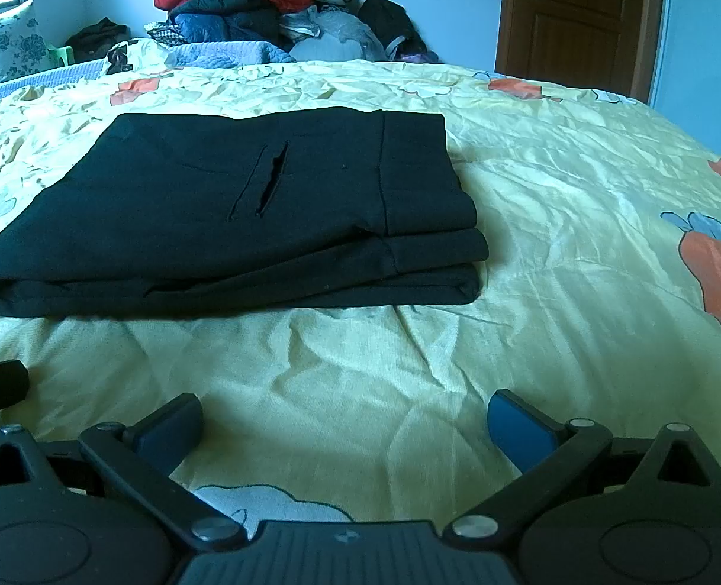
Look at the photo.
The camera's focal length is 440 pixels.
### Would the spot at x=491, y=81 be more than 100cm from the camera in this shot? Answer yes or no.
No.

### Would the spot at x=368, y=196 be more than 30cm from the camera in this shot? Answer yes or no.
No.

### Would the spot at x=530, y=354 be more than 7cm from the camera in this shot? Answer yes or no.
Yes.

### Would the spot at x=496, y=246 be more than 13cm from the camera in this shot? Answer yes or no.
Yes.

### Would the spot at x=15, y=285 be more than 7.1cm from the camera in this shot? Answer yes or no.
Yes.

